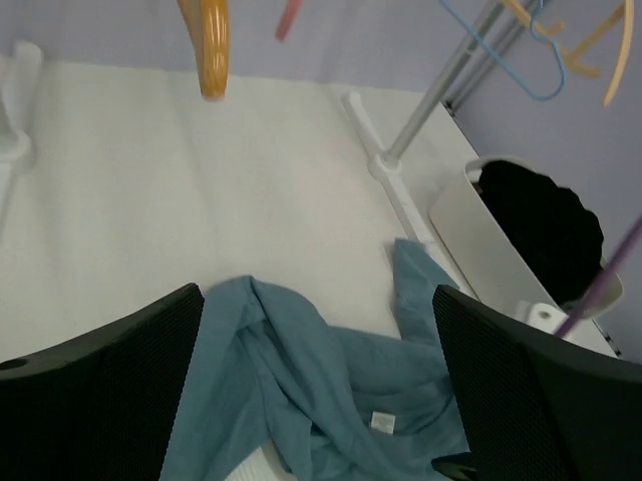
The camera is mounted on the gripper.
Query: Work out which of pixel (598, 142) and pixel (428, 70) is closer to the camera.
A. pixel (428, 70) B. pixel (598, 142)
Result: B. pixel (598, 142)
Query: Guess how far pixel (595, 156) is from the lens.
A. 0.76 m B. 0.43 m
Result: A. 0.76 m
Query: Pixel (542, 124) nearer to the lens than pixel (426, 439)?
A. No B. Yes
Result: A. No
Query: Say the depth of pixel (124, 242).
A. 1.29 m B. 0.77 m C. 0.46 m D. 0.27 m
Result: C. 0.46 m
